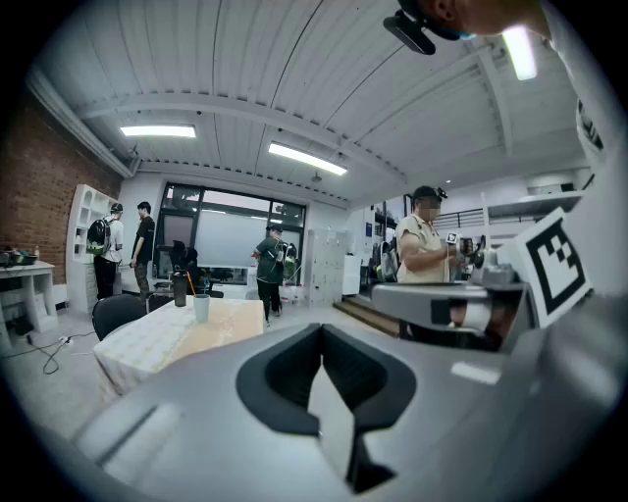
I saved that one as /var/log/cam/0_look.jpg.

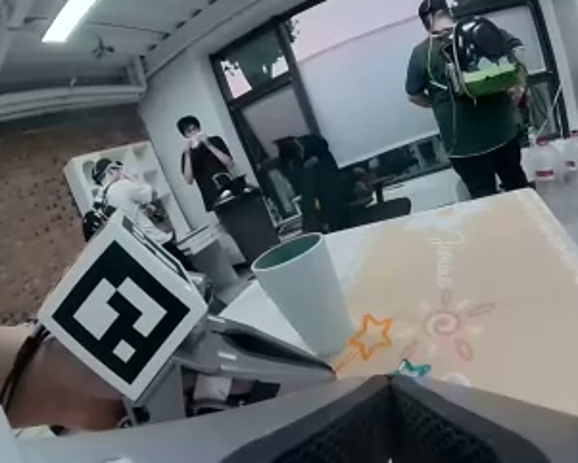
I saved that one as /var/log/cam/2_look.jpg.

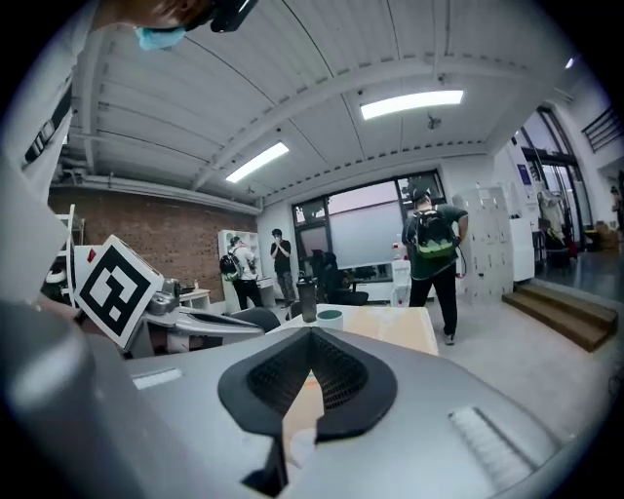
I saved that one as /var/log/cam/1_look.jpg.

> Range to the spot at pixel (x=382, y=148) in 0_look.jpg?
Around 1.89m.
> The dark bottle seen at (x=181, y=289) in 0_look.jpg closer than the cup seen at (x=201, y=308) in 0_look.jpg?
no
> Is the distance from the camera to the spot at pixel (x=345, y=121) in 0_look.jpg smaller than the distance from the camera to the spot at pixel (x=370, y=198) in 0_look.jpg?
yes
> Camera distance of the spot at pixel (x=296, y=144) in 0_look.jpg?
The depth is 2.02m.
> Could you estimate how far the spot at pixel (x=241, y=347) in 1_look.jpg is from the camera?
0.08m or so.
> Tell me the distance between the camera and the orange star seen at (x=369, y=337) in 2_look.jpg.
I'd say 0.31m.
